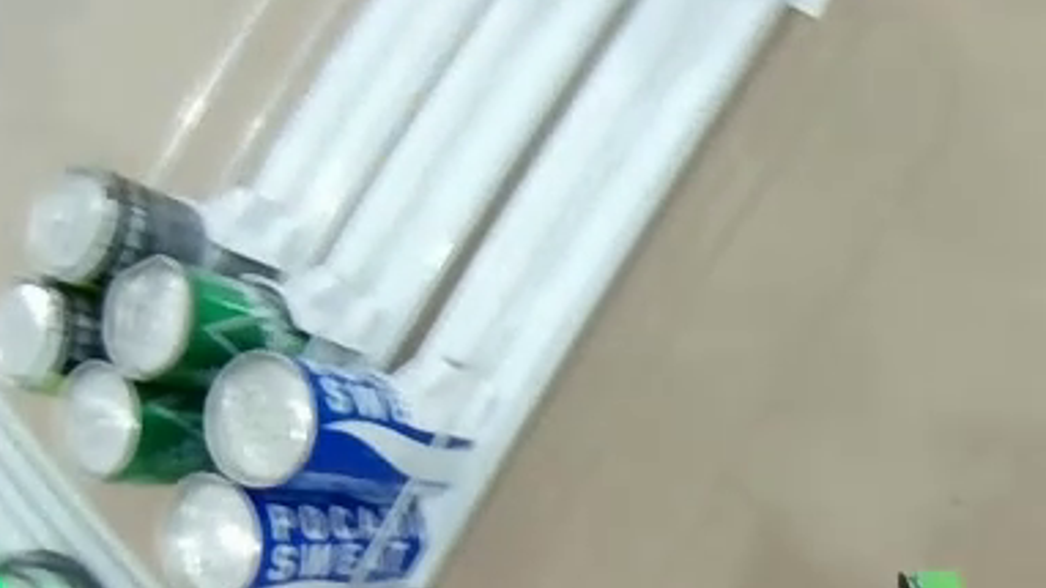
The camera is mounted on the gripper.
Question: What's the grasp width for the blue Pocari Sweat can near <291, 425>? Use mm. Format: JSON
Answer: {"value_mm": 49}

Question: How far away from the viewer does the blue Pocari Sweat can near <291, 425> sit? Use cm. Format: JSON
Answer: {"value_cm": 35}

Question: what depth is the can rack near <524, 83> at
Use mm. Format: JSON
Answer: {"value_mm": 495}

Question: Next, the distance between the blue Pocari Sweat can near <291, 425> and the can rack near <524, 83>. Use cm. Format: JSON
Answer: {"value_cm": 23}

